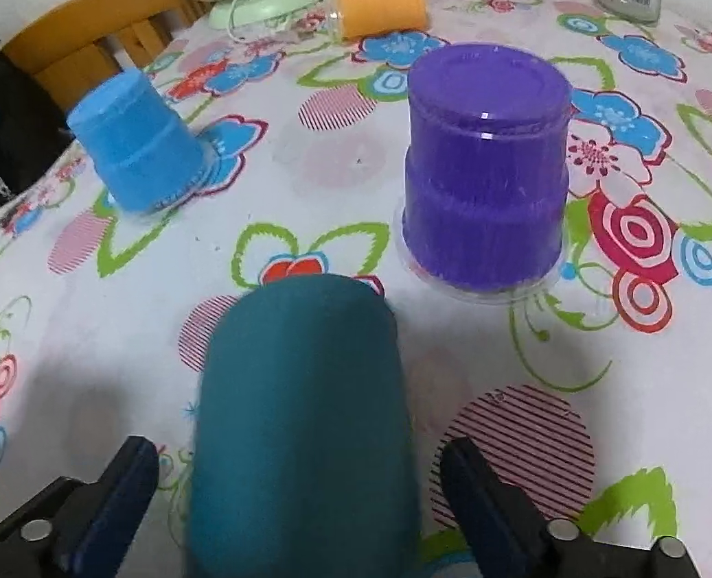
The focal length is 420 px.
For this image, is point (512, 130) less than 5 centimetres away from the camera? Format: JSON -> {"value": false}
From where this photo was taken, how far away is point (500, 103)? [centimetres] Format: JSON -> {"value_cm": 10.9}
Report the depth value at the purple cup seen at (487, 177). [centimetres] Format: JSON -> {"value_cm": 12.2}
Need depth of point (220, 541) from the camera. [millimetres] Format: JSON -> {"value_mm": 79}
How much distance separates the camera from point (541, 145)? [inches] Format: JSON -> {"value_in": 4.4}
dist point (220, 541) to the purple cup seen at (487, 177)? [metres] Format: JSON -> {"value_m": 0.122}
